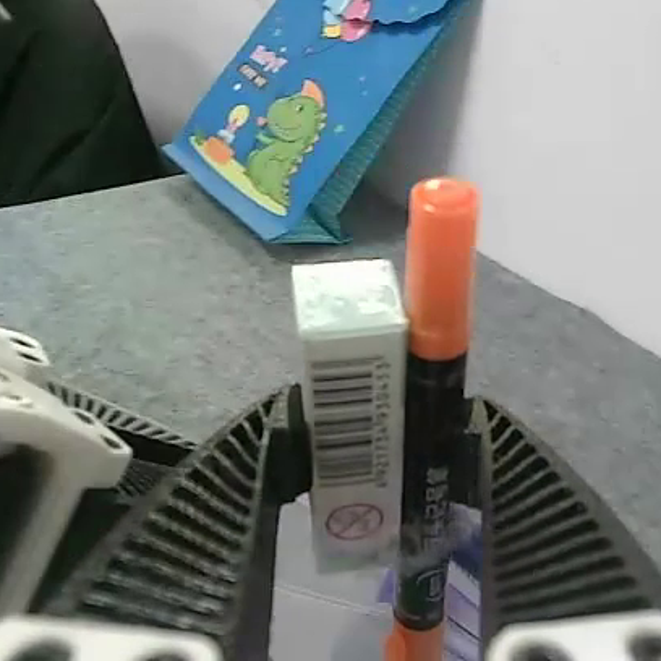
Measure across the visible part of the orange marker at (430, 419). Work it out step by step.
True size ≈ 1.0 cm
Edge pixels: (405, 418), (465, 422)
Apparent size = √((465 − 405)² + (422 − 418)²) = 60 px
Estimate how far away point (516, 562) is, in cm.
8.9
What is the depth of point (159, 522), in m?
0.09
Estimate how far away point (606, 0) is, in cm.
50.3
